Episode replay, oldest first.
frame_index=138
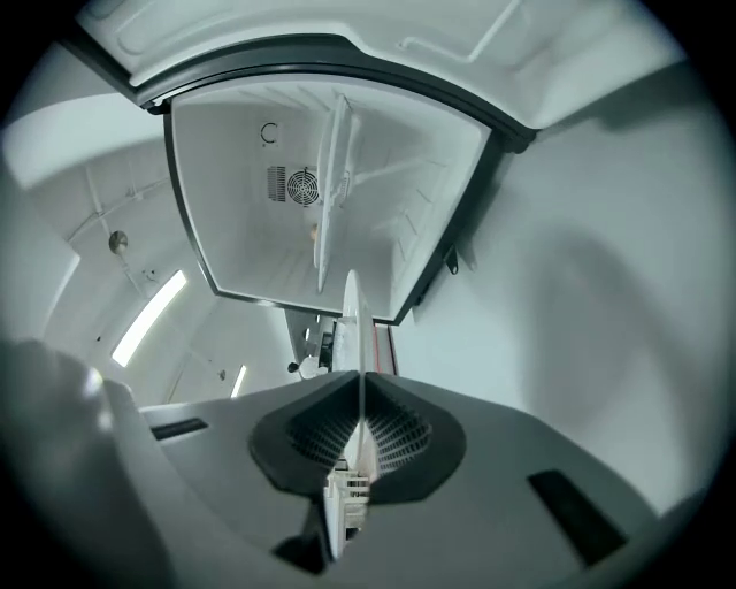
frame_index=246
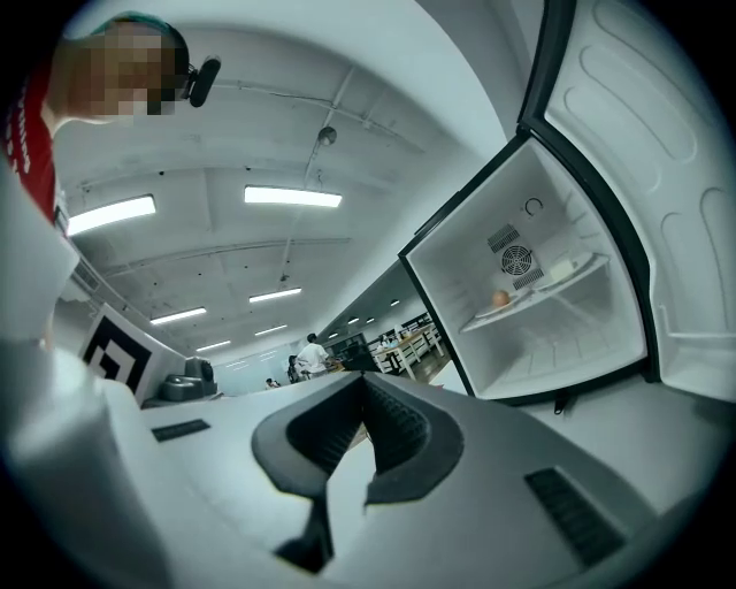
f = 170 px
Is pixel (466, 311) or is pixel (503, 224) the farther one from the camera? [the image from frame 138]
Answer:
pixel (466, 311)
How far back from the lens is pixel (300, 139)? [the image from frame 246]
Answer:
approximately 148.6 cm
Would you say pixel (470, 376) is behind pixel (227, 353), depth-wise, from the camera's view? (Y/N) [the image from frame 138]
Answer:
N
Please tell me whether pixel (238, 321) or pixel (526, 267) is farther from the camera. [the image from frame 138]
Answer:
pixel (238, 321)
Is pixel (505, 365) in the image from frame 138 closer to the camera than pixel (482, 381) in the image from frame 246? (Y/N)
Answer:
Y
